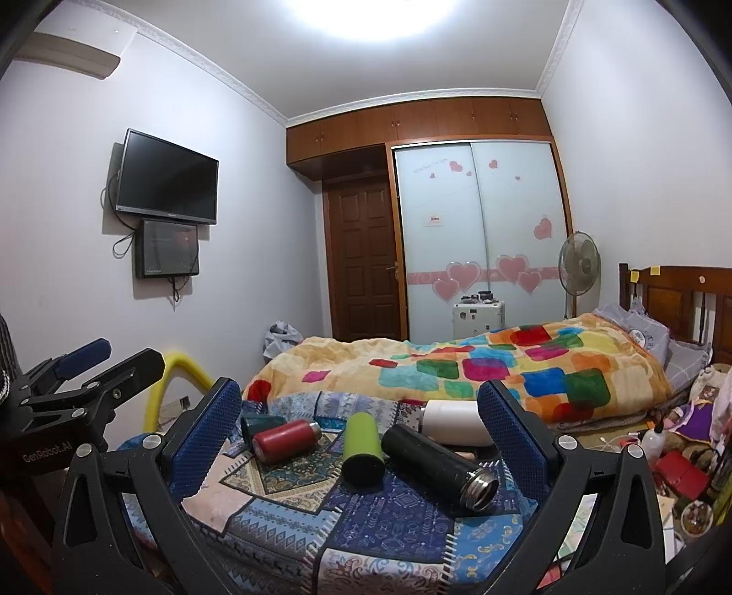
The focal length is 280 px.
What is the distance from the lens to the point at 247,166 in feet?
6.336

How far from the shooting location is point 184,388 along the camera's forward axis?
1314mm

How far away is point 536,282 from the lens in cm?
197.9

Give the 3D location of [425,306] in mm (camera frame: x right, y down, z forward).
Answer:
(563, 23, 2313)

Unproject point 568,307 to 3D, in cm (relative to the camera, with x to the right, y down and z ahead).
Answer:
(153.8, 2.7, 165.2)

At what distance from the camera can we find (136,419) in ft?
3.186

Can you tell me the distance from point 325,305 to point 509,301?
1.976 metres

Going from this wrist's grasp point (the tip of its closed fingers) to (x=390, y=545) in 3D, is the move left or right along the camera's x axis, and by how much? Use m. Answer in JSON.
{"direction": "right", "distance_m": 0.037}

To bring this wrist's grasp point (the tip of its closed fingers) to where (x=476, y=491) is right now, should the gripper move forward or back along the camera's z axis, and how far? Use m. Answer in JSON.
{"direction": "forward", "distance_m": 0.133}

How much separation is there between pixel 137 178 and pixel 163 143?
27.5 cm

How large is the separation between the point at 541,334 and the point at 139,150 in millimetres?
2065

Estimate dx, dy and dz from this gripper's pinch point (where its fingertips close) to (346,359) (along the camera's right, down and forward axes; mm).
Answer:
(-45, 180, 949)

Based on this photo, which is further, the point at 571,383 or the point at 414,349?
the point at 414,349

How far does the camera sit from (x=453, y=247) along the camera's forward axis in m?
2.190

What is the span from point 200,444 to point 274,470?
423 mm

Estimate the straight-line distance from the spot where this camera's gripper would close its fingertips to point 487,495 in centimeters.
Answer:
28.9

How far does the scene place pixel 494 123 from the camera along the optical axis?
1902mm

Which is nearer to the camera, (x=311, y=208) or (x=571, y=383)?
(x=571, y=383)

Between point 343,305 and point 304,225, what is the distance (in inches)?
38.56

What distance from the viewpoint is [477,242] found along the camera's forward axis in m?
2.120

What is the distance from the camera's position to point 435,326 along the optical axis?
229.9cm

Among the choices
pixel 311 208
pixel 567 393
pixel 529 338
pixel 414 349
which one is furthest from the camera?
pixel 311 208

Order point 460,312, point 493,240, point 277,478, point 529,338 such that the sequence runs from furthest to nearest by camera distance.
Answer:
point 493,240
point 460,312
point 529,338
point 277,478

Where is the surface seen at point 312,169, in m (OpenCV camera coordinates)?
(-0.473, -1.407, 2.707)

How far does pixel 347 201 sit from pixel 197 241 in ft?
6.520

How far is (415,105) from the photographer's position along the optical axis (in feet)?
6.843

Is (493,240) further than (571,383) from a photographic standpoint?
Yes
